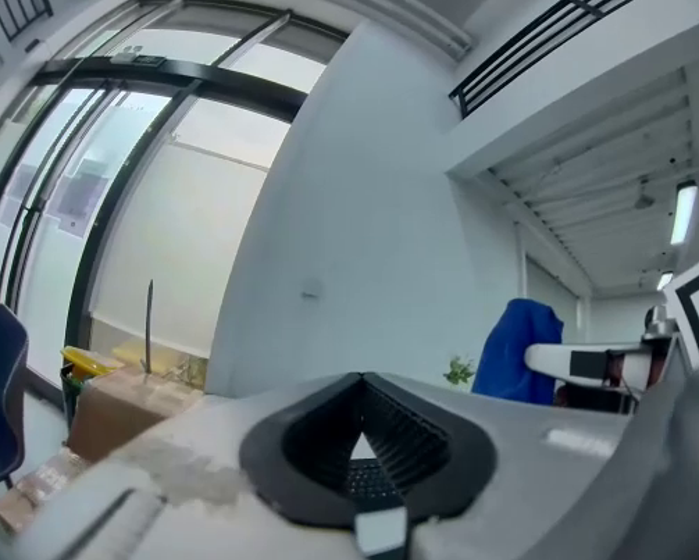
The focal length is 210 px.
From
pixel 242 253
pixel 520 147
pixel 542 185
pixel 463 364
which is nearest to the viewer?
pixel 463 364

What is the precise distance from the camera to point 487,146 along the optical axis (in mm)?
1087

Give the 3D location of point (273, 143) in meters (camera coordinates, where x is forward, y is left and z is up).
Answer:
(1.285, 0.558, 0.971)

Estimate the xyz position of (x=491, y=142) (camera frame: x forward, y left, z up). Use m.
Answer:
(1.043, -0.929, 0.895)

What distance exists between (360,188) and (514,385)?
1.151 m

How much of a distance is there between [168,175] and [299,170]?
91.1cm

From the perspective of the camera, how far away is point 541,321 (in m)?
0.145

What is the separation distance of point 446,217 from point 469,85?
5.561 ft

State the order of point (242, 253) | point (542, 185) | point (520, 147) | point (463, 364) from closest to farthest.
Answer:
point (463, 364), point (242, 253), point (520, 147), point (542, 185)

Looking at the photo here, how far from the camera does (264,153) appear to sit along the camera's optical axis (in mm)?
1257

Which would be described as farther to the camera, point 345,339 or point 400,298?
point 400,298

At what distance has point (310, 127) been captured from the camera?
1.037m

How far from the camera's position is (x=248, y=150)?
47.98 inches

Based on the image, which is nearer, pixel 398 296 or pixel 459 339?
pixel 398 296

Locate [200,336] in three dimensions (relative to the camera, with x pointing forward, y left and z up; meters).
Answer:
(1.032, 0.835, -0.329)

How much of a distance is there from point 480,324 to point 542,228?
1.661m

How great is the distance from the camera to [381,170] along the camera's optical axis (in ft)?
3.878

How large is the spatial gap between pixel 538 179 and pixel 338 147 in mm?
1829

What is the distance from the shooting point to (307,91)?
1.371 metres

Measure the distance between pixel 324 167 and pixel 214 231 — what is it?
741 millimetres

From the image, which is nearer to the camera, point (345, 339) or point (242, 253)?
point (242, 253)

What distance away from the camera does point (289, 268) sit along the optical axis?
0.933 metres

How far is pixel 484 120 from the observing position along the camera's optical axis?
1087mm
